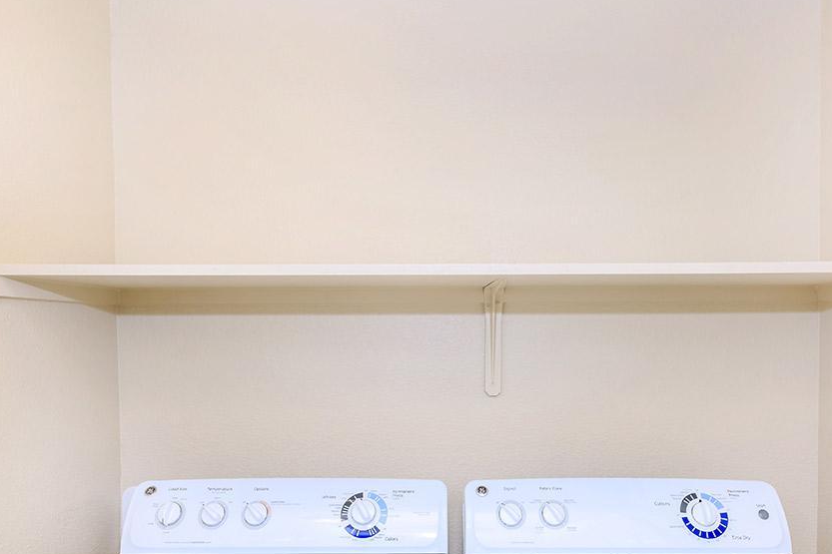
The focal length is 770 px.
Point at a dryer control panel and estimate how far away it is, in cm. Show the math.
Position in the image: (622, 516)
Opposite edges: (463, 514), (785, 519)
Apparent size = √((785 - 463)² + (519 - 514)²) = 322 px
True size ≈ 58.4 cm
Depth = focal length × true size / apparent size = 770 × 58.4 / 322 = 139.7 cm
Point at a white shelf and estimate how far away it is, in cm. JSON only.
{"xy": [480, 276], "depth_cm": 131.5}
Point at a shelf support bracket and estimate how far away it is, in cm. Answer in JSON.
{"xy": [36, 292], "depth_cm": 132.6}
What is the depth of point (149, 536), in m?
1.39
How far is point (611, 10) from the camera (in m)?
1.60
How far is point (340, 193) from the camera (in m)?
1.61
